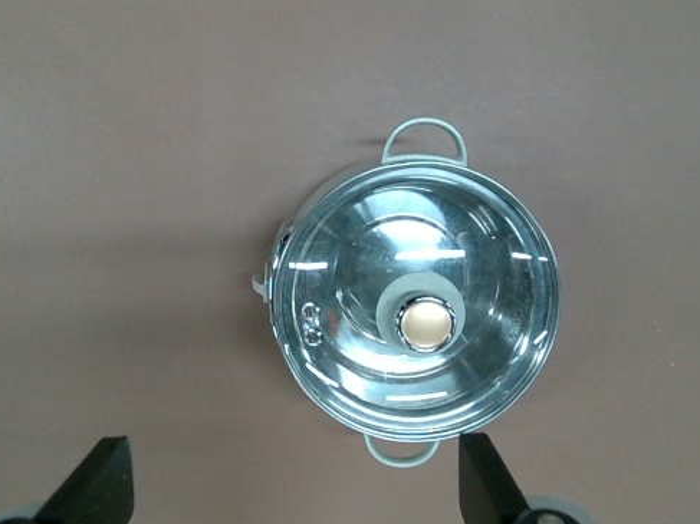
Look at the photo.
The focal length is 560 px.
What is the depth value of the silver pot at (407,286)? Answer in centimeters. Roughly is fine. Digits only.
43
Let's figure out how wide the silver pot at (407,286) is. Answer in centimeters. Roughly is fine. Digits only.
25
